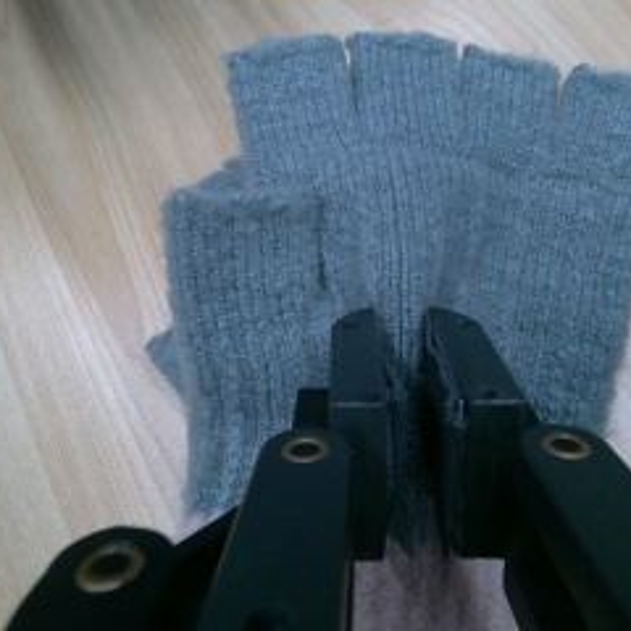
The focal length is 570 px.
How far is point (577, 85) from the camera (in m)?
0.14
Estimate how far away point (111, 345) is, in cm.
18.1
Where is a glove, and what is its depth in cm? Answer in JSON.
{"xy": [429, 172], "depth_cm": 12.9}
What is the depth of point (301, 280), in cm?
12.2
